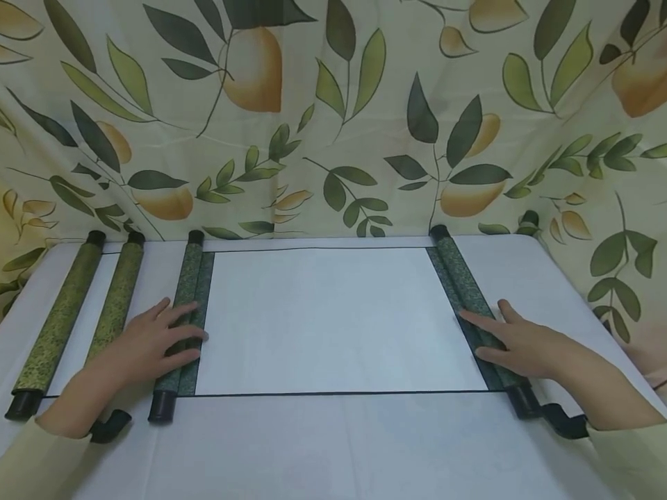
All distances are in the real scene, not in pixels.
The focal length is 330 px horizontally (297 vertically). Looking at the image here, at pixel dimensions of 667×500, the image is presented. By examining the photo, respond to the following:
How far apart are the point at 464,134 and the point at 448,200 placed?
14.4 centimetres

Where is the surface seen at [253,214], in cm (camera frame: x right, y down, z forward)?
(-15.4, -7.6, 62.1)

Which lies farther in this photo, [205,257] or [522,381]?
[205,257]

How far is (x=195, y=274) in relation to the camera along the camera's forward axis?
57.5cm

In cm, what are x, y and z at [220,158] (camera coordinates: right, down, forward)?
(-18.3, -16.5, 51.6)

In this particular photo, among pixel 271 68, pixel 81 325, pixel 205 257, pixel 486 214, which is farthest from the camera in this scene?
pixel 486 214

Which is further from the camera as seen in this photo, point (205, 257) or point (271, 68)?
point (205, 257)

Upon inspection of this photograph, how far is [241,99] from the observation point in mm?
445

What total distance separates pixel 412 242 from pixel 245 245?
342mm

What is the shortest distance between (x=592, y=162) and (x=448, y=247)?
0.852 feet

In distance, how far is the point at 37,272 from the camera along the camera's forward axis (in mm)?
562

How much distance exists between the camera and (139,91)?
40.3 cm

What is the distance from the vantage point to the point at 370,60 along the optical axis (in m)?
0.44

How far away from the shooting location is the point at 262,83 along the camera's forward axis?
1.435 feet

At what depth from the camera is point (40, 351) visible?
1.415 feet

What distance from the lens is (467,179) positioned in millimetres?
615

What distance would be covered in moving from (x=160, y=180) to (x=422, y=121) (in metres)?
0.42

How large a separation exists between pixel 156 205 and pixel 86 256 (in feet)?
0.57

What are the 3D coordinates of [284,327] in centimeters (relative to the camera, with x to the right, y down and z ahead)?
(-8.2, 14.1, 53.6)

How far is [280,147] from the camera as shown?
487 millimetres

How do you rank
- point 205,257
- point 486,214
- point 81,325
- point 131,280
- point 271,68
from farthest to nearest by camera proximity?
point 486,214 → point 205,257 → point 131,280 → point 81,325 → point 271,68

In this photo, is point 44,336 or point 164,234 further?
point 164,234

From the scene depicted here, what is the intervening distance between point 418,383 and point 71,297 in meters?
0.58
